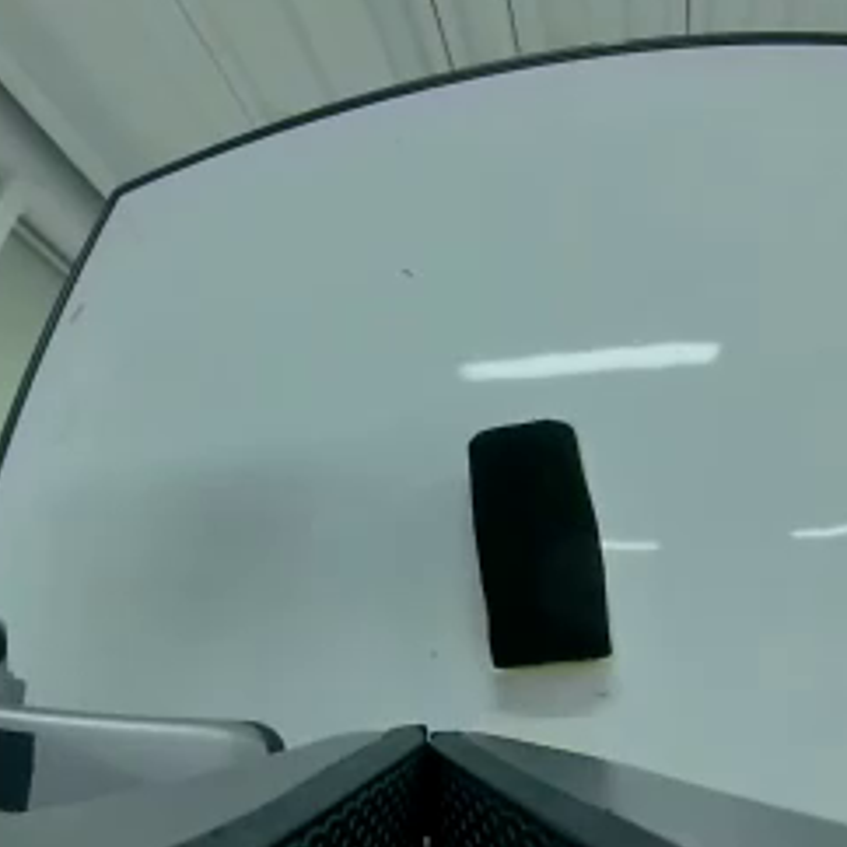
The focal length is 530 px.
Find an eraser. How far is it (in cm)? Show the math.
Pixel: (540, 544)
Opposite edges: (523, 426), (553, 662)
Size in pixels = sqrt((553 - 523)^2 + (662 - 426)^2) = 238 px
True size ≈ 11.7 cm
Distance from the camera = focal length * true size / size in pixels = 530 * 11.7 / 238 = 26.1 cm
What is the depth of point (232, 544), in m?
0.313
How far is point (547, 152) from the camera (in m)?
0.370
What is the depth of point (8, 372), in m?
1.570
